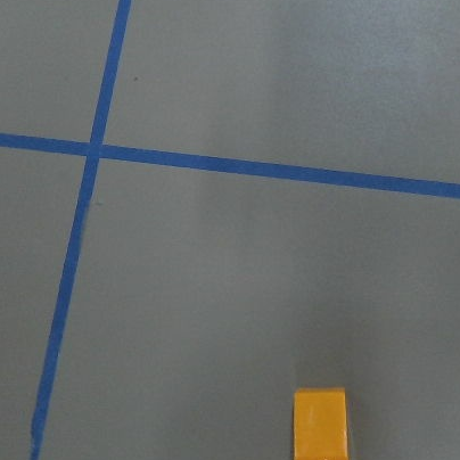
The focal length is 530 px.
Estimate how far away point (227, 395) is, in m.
0.35
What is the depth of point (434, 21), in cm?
37.8
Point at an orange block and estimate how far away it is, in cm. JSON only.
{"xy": [319, 410], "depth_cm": 31.6}
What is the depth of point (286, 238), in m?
0.36
